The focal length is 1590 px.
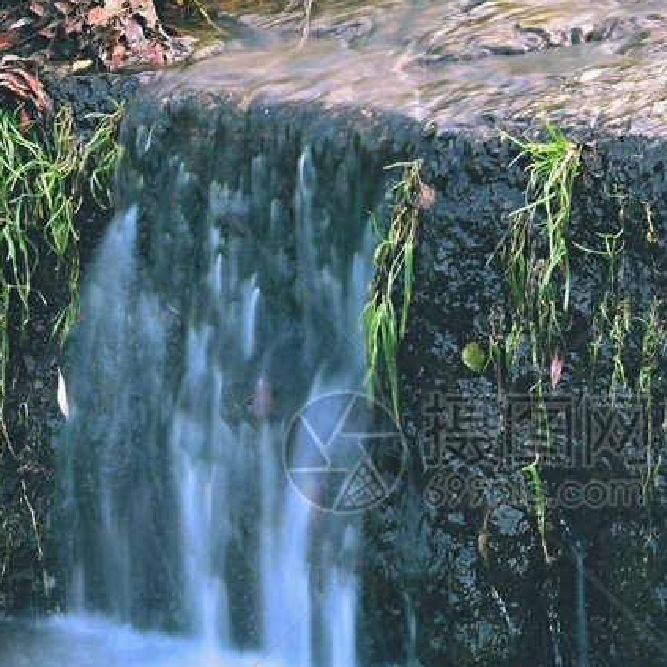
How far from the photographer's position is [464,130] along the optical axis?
4411mm

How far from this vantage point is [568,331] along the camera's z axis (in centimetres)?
422

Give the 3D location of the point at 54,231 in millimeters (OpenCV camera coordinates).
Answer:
(-868, -316, 5118)

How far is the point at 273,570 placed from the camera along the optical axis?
4891mm

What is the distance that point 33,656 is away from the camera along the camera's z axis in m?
5.14

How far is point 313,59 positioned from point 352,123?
2.16 ft

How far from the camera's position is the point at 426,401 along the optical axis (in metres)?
4.48

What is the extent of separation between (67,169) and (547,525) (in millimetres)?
1929

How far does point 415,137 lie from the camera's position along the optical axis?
14.7ft

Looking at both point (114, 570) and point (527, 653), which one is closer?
point (527, 653)

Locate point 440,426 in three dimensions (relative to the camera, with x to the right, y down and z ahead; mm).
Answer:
(299, 260, 4452)

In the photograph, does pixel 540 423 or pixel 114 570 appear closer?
pixel 540 423

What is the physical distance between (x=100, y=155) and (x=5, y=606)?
1.56 m

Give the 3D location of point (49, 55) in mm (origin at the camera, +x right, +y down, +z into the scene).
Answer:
(-918, -898, 5375)

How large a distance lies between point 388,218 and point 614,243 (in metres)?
0.70

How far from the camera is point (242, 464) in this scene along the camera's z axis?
16.2 feet

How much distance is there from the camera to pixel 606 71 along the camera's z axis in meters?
4.65

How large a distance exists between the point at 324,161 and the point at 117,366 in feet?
3.38

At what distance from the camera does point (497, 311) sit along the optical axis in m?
4.32

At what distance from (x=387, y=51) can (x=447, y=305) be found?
1.16 meters
